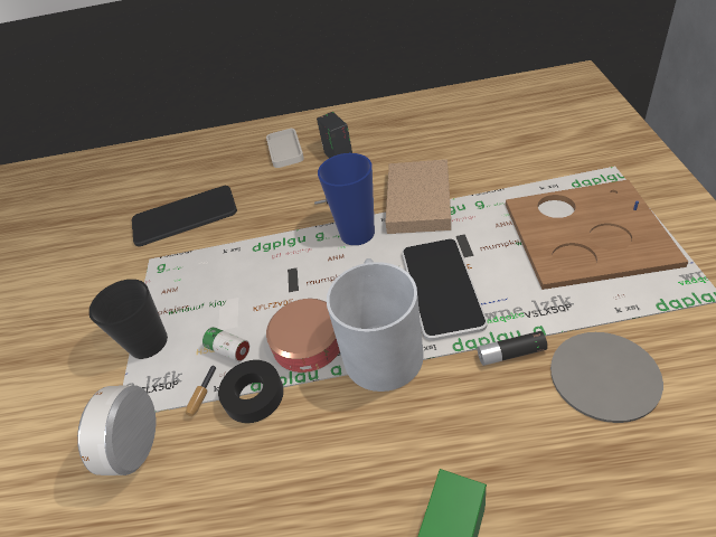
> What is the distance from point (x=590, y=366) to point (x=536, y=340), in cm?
5.8 cm.
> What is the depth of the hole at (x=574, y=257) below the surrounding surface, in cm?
0.5 cm.
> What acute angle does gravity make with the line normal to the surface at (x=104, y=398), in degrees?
15°.
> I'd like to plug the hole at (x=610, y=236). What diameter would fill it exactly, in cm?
4.9 cm.
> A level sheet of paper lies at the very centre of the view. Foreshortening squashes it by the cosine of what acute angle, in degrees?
45°.
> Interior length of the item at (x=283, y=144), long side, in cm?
8.8 cm.
